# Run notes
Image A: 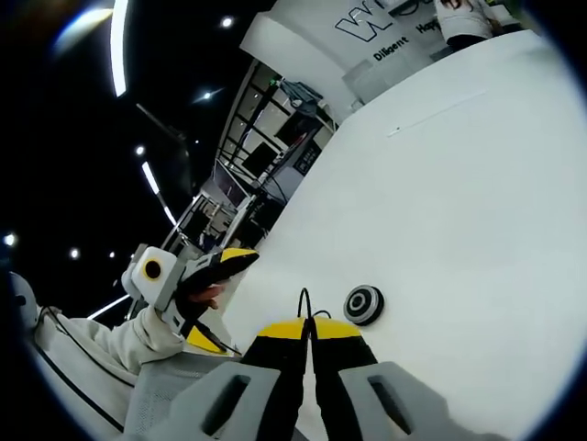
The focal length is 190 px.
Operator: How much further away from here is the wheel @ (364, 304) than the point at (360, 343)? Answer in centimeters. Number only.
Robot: 10.2
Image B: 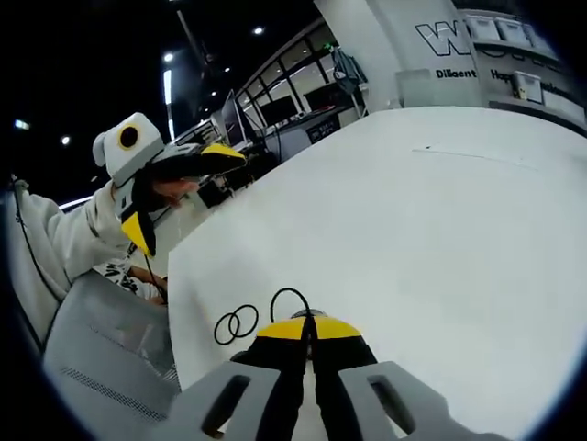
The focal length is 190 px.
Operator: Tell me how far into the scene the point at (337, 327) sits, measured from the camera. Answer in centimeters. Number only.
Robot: 8.8
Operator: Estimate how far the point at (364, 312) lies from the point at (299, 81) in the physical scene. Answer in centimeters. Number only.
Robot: 426.1
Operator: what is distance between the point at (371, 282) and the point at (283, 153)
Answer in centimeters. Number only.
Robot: 217.7
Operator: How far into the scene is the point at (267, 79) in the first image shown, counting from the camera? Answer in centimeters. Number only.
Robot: 280.3
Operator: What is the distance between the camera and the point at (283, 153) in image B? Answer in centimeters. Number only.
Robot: 214.2
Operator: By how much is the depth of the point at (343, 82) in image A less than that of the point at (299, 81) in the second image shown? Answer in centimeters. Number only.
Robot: 130.2
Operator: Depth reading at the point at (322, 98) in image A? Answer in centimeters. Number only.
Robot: 212.3
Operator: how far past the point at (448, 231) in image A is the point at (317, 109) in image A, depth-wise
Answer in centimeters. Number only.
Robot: 207.5
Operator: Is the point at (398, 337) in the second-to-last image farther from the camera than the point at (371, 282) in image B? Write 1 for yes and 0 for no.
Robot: 0
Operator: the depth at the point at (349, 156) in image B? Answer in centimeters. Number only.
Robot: 45.9
